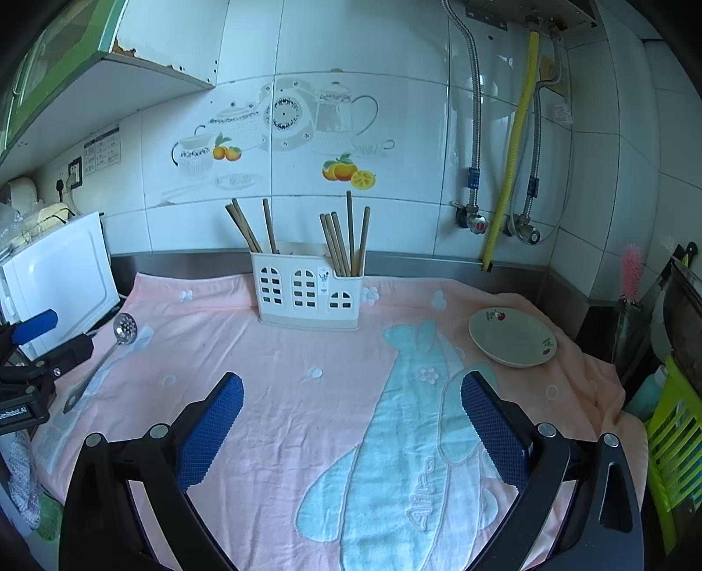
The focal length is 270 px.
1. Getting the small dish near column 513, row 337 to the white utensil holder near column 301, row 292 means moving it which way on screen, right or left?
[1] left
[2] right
[1] left
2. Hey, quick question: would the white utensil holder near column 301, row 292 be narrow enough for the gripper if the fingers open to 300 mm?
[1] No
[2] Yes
[2] Yes
